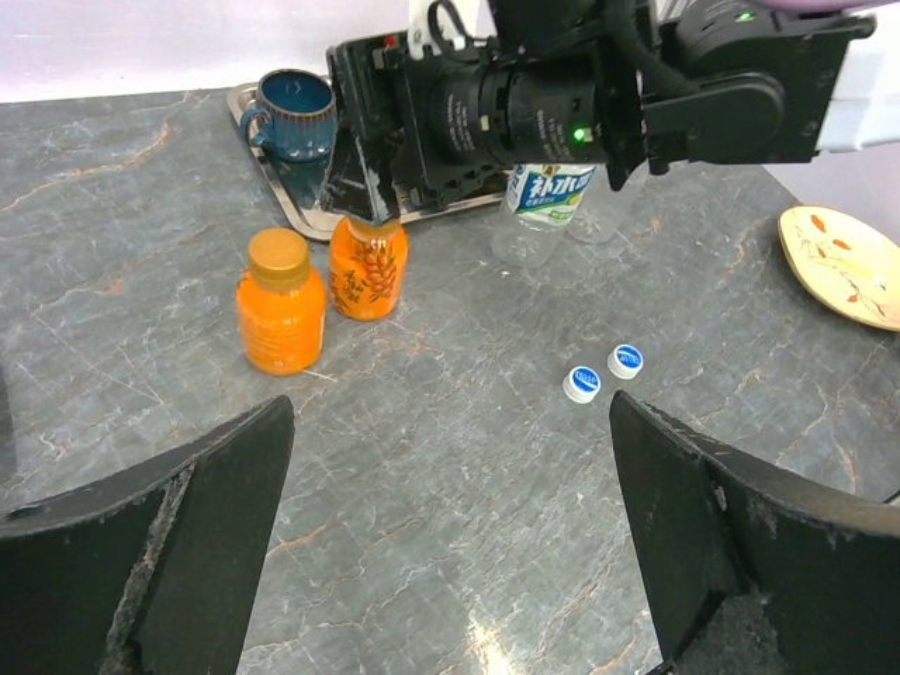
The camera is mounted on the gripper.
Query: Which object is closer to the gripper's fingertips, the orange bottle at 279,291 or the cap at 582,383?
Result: the orange bottle
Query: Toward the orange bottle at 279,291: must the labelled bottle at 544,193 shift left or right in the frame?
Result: left
